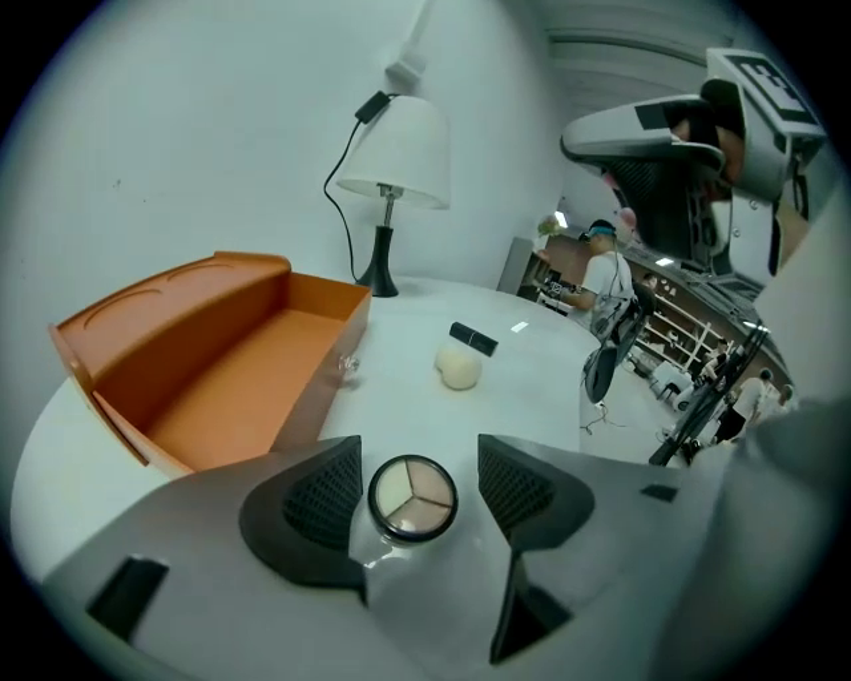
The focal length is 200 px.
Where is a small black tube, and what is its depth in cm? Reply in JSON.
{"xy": [475, 339], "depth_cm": 28.7}
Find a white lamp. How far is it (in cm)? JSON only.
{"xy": [392, 161], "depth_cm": 23.6}
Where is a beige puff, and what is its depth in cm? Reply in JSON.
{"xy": [459, 369], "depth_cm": 19.3}
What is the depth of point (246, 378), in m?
0.141
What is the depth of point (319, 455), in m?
0.067
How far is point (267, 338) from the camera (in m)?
0.192
